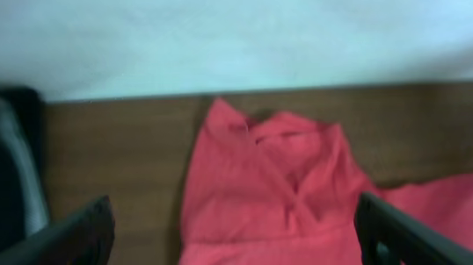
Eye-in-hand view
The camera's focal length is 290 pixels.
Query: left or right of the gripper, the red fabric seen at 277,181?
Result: right
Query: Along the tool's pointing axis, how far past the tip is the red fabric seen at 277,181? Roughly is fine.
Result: about 19 centimeters
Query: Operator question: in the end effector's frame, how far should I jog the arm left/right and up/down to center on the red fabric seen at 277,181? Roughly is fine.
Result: right by 5 centimeters, then down by 15 centimeters
